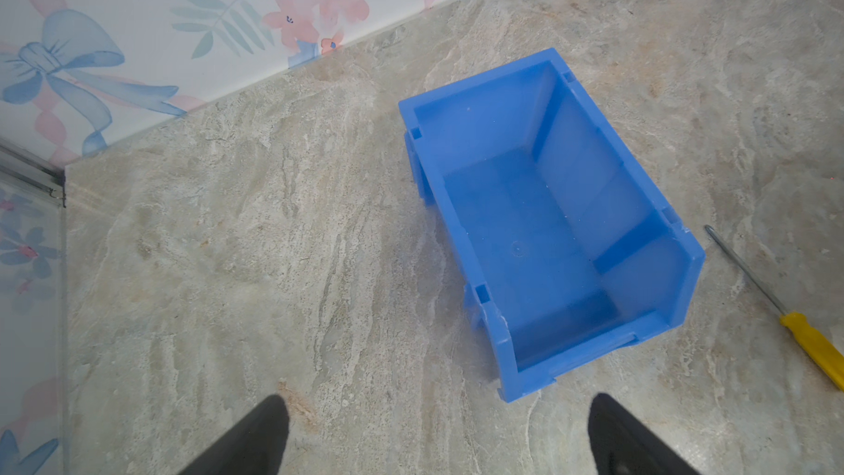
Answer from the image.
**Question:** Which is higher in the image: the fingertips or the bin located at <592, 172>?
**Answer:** the bin located at <592, 172>

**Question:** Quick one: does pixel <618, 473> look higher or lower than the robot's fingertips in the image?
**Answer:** lower

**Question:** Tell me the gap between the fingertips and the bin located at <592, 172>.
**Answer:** roughly 247 mm

